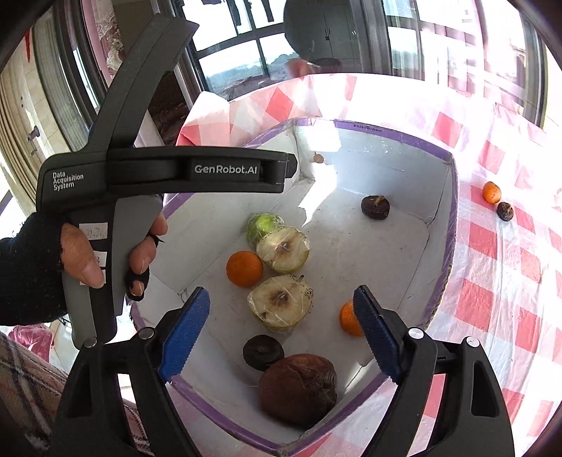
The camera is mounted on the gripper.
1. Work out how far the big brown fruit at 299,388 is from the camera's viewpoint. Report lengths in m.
0.128 m
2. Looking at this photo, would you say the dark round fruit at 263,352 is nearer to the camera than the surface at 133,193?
no
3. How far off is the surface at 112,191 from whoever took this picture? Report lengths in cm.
7.0 cm
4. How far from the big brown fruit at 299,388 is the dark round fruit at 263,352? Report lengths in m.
0.063 m
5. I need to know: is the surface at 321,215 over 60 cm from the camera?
no
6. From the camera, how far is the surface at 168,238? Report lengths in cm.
24.1 cm
